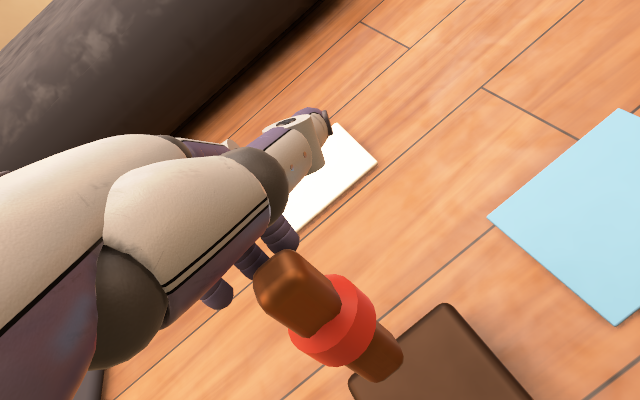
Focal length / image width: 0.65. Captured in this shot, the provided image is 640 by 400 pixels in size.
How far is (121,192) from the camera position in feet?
0.277

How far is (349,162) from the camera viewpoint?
1.537 feet

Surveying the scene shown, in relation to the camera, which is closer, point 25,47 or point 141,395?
point 141,395

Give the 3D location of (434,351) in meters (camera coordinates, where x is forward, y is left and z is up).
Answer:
(0.290, -0.079, -0.105)

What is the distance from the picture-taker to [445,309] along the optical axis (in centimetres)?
30.2

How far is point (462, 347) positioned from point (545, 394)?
59 millimetres

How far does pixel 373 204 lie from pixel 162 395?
29.8 cm

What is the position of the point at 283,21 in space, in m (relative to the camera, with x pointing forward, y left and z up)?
(0.664, 0.058, 0.283)

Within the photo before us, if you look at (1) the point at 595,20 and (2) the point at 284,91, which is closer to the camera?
(1) the point at 595,20

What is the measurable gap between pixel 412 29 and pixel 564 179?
303mm

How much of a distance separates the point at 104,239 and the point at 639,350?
312 millimetres

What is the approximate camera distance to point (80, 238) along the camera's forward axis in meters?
0.071

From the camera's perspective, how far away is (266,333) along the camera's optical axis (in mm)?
412

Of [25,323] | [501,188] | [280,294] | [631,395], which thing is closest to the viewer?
[25,323]

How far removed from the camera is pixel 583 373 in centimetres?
26.8

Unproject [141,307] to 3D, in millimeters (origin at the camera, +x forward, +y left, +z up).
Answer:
(76, 32, -19)

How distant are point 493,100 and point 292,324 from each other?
13.35 inches

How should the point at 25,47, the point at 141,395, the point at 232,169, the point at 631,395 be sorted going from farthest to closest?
the point at 25,47 > the point at 141,395 > the point at 631,395 > the point at 232,169

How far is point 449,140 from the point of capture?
1.379ft

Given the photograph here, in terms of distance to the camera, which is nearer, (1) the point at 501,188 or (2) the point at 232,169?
(2) the point at 232,169

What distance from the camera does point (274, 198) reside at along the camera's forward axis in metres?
0.114

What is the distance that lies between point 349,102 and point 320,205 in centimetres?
15.6

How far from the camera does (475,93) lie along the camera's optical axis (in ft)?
1.427
